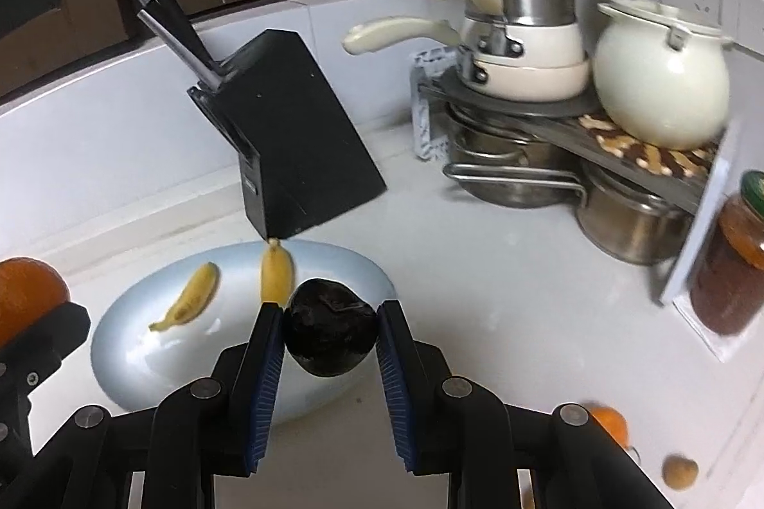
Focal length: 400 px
farther one between the dark wrinkled round fruit and the small banana seen at 200,290:
The small banana.
the dark wrinkled round fruit grasp width:
2.8 centimetres.
the small banana seen at 200,290 to the dark wrinkled round fruit seen at 328,328 straight line:
31.3 centimetres.
the plate seen at 139,366 camera range:
33.8 centimetres.
